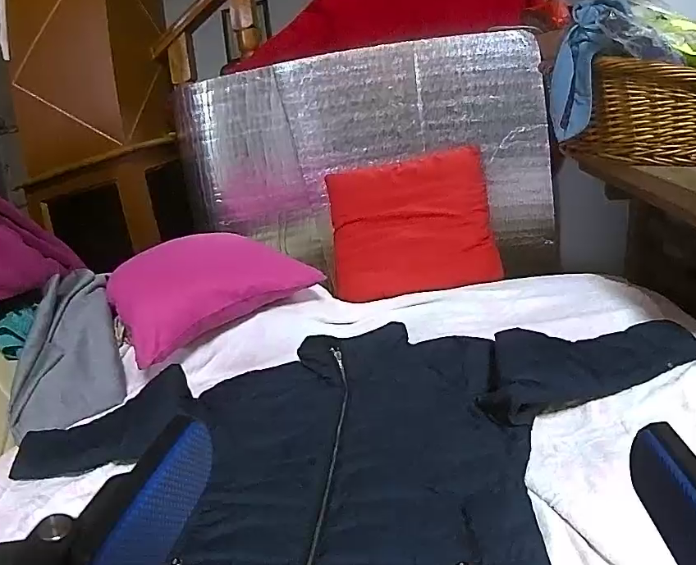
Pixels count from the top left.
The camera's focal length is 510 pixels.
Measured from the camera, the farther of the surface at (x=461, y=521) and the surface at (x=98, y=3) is the surface at (x=98, y=3).
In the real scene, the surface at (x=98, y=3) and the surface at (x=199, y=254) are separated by 0.72 meters, point to point.
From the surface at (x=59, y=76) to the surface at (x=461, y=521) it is 1.32 meters.
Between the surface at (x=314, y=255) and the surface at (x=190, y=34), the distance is 0.74 meters.
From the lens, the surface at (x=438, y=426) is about 0.61 meters away.
